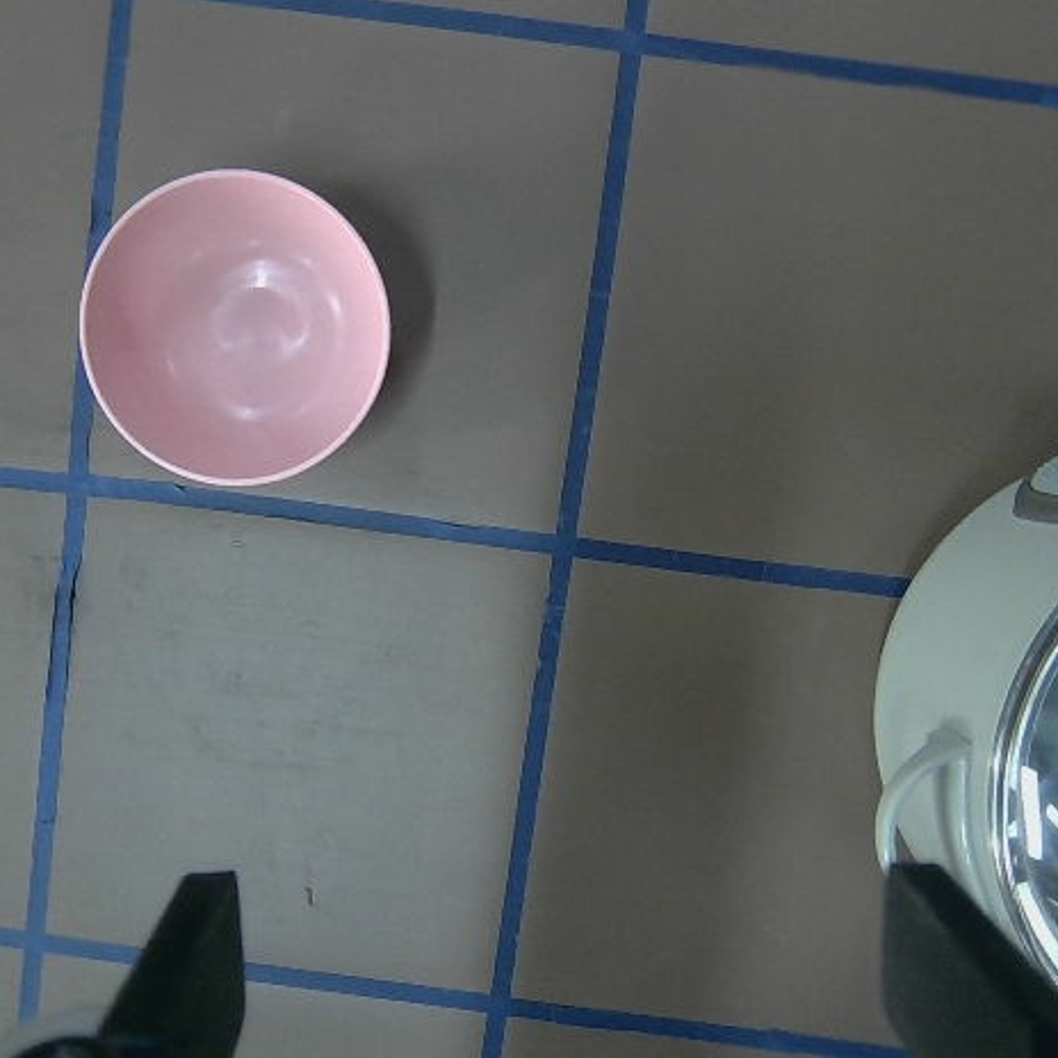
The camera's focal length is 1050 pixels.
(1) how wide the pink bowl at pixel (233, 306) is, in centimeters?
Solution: Around 13.5 cm across.
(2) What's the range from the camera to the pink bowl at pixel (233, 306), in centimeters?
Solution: Its depth is about 50.3 cm.
